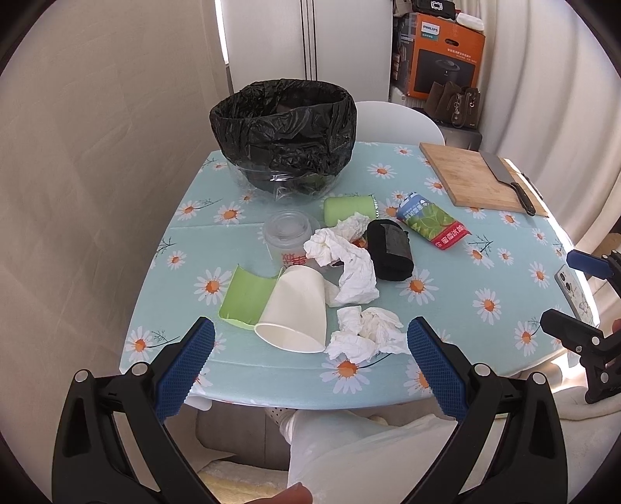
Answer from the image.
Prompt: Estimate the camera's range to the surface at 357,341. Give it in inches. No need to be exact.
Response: Around 10 in.

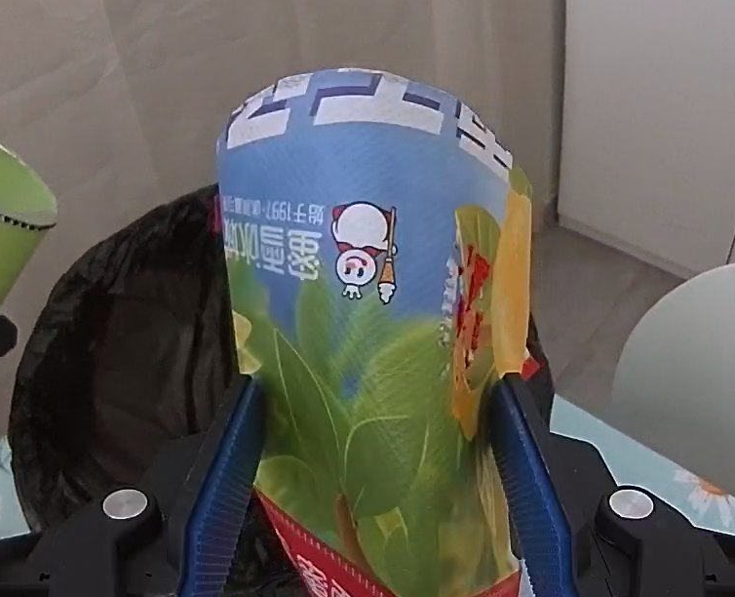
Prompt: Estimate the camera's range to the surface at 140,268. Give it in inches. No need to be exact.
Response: Around 13 in.

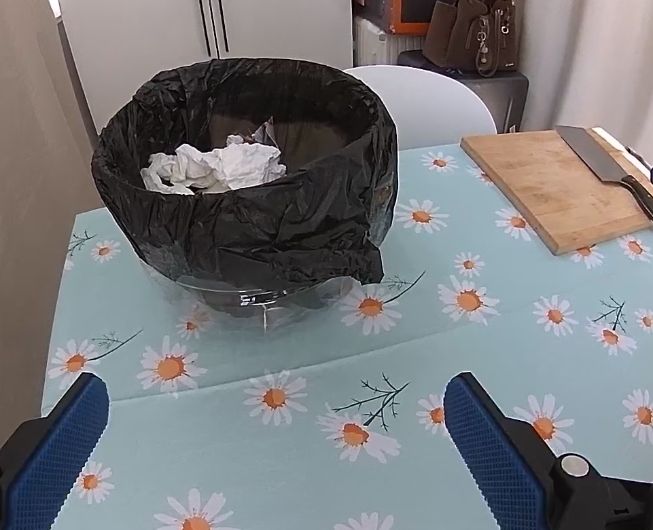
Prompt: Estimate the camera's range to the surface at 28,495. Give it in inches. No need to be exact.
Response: Around 2 in.

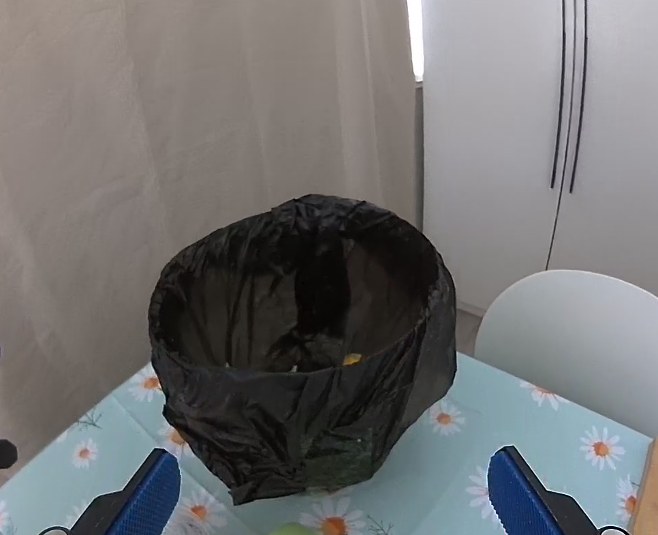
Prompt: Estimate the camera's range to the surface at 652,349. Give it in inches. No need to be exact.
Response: Around 16 in.

